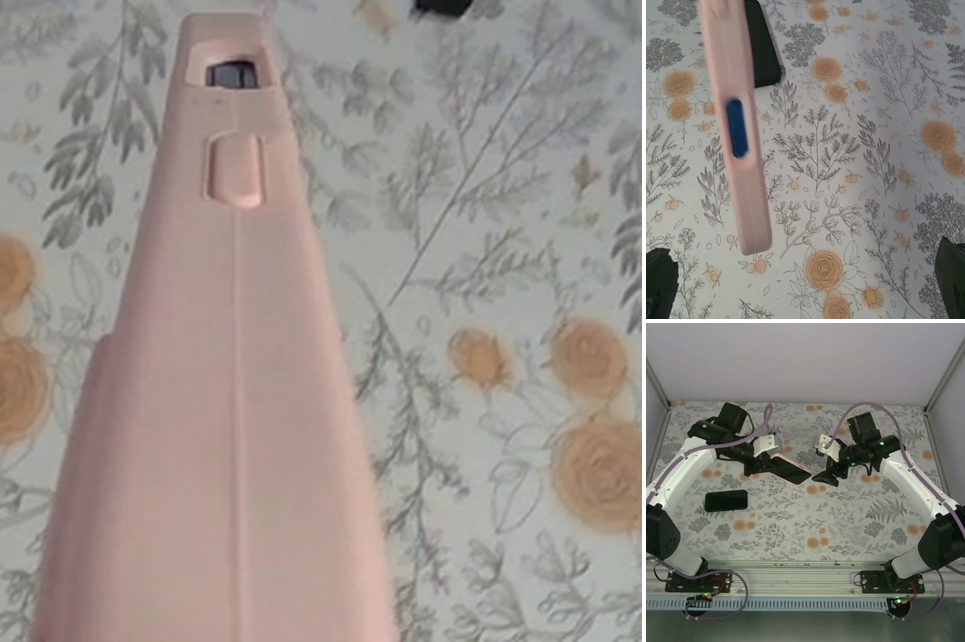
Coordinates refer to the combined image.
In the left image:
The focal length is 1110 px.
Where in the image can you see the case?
(227, 528)

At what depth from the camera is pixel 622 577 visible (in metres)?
0.360

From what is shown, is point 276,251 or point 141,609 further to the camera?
point 276,251

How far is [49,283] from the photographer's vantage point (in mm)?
356

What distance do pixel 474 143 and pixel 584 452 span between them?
0.394 feet

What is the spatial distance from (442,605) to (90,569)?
29.2 cm

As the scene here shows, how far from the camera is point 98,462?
6.9cm

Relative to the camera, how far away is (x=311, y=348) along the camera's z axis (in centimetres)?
7.7

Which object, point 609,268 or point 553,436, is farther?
point 609,268

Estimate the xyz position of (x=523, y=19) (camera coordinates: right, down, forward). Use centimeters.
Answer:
(7.9, -11.9, 44.7)

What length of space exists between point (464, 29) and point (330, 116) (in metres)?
0.072

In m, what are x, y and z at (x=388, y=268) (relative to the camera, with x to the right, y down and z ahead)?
(0.022, -0.018, 0.387)

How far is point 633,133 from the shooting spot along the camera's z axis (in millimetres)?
435

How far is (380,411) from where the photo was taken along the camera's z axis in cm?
36.5

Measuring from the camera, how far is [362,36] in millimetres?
426

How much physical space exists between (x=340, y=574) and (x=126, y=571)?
1.3 centimetres

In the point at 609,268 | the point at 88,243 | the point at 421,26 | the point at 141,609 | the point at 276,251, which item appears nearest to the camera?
the point at 141,609

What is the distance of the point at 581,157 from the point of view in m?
0.426
